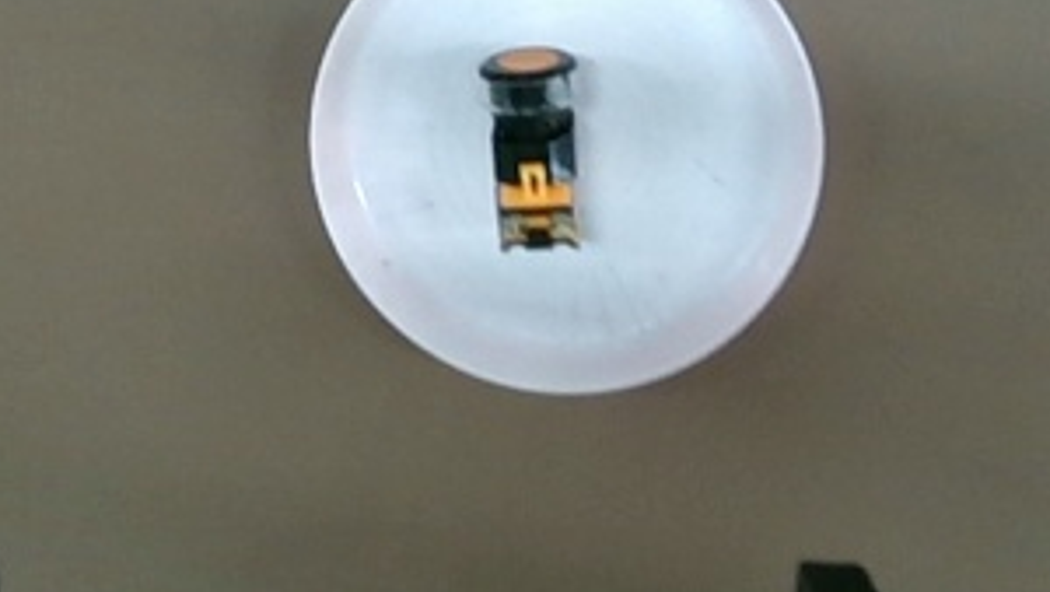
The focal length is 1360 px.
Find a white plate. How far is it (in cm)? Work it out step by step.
Location: (694, 96)
Endpoints: (313, 143), (820, 143)
Apparent span = 820 - 313 = 507 px
Physical span ~ 18.3 cm
Distance = focal length * physical span / apparent span = 1360 * 18.3 / 507 = 49.1 cm
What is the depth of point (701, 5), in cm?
48.4
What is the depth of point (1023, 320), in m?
0.50
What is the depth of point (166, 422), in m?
0.54
